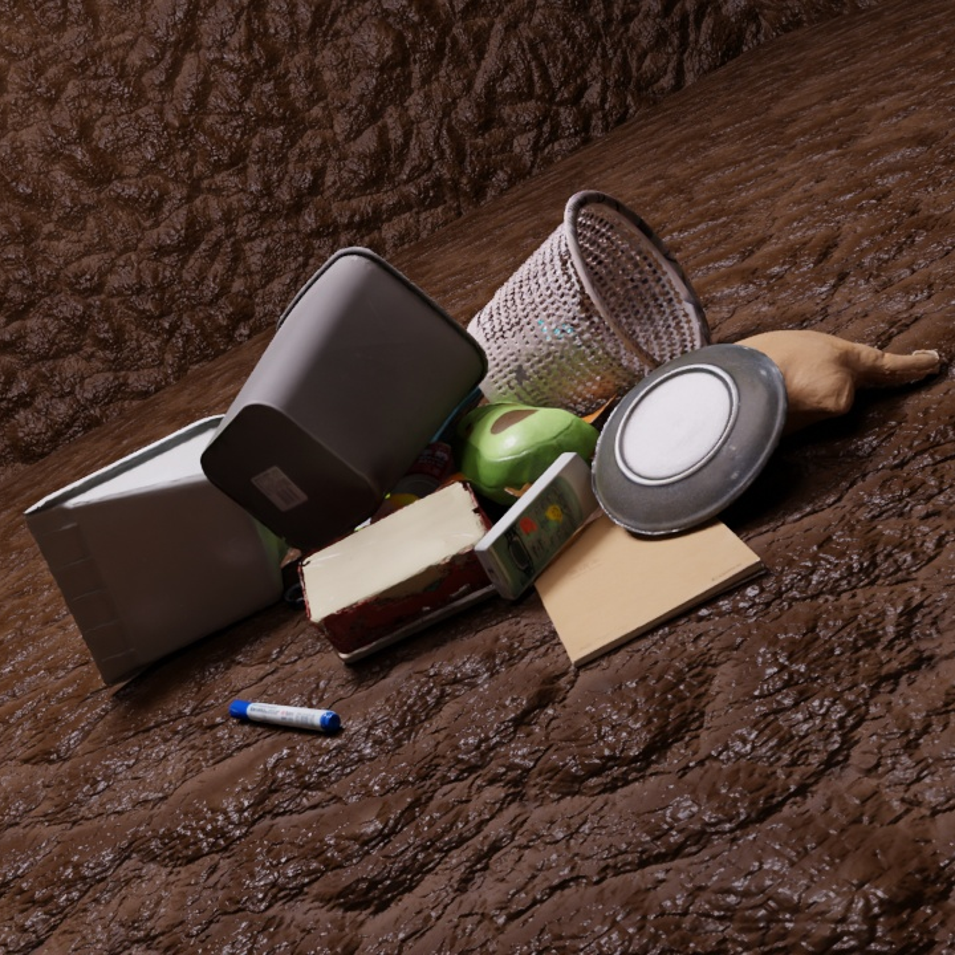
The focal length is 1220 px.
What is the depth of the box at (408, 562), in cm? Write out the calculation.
Edge pixels: (308, 615), (490, 524)
True size across the view ≈ 17.3 cm
Apparent size = √((490 - 308)² + (615 - 524)²) = 203 px
Depth = focal length · true size / apparent size = 1220 · 17.3 / 203 = 104.0 cm
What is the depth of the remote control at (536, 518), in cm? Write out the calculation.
Edge pixels: (589, 470), (488, 576)
True size across the view ≈ 12.2 cm
Apparent size = √((589 - 488)² + (576 - 470)²) = 146 px
Depth = focal length · true size / apparent size = 1220 · 12.2 / 146 = 101.9 cm
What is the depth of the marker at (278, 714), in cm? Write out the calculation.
Edge pixels: (228, 709), (340, 723)
True size across the view ≈ 9.2 cm
Apparent size = √((340 - 228)² + (723 - 709)²) = 113 px
Depth = focal length · true size / apparent size = 1220 · 9.2 / 113 = 99.3 cm
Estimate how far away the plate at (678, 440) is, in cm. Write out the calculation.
Edge pixels: (598, 440), (780, 440)
True size across the view ≈ 14.5 cm
Apparent size = 780 - 598 = 182 px
Depth = focal length · true size / apparent size = 1220 · 14.5 / 182 = 97.2 cm
